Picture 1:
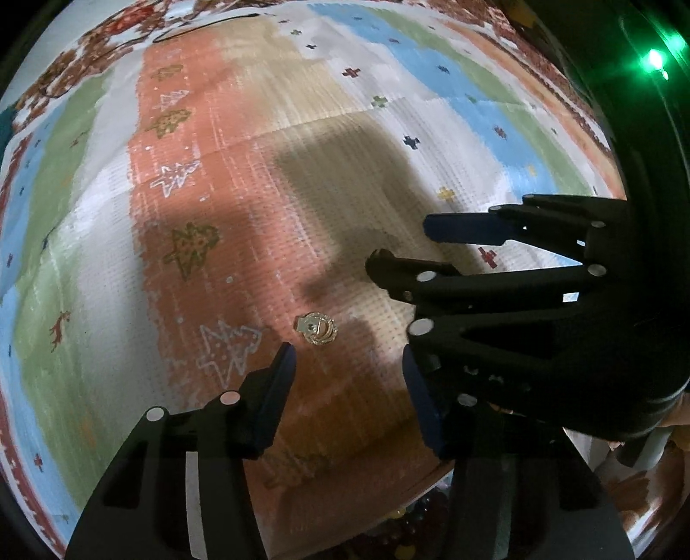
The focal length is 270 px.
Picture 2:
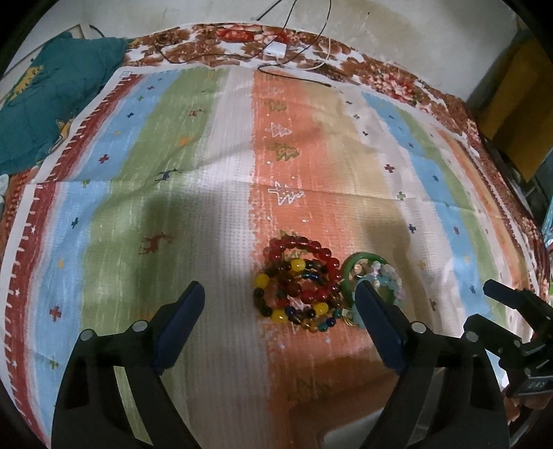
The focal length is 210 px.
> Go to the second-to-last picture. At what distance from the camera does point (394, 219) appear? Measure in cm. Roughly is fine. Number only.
18
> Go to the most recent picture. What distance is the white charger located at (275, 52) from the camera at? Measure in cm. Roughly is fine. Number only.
51
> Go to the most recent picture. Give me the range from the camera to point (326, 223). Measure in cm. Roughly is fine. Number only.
24
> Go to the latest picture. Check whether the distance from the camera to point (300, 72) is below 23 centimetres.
no
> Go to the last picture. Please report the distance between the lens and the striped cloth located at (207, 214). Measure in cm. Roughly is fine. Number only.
21
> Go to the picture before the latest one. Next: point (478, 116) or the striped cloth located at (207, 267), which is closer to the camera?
striped cloth located at (207, 267)
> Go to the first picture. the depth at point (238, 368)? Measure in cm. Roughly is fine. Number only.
13
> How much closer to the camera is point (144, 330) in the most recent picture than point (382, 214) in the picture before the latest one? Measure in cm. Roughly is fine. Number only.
11
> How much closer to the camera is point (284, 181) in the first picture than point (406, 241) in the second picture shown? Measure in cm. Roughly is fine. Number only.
9
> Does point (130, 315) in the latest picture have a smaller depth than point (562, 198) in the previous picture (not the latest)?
no
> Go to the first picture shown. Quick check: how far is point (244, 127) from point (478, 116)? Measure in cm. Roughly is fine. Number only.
25
